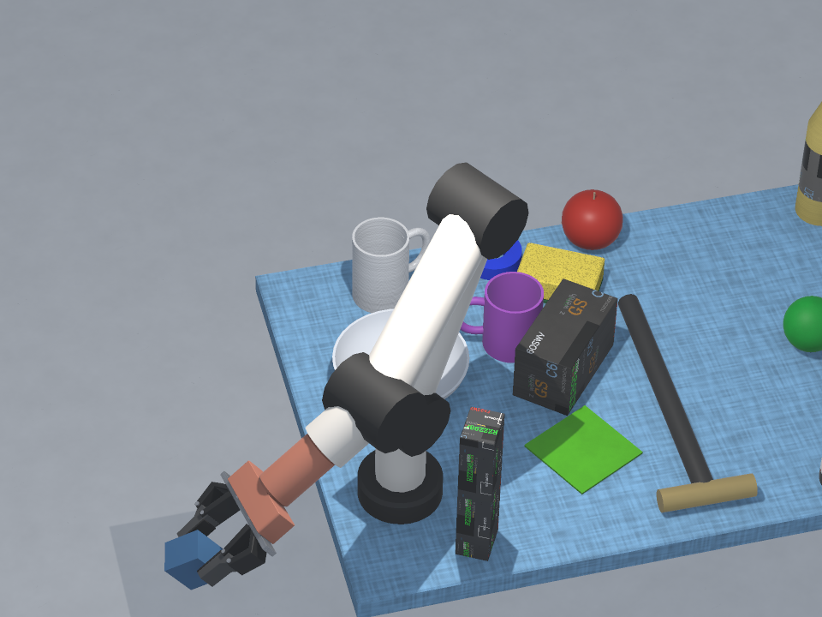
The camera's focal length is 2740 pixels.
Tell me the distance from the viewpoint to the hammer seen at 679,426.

Approx. 312 centimeters.

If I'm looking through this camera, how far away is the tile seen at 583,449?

Approx. 313 centimeters.

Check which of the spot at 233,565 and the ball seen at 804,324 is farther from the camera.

The ball seen at 804,324.

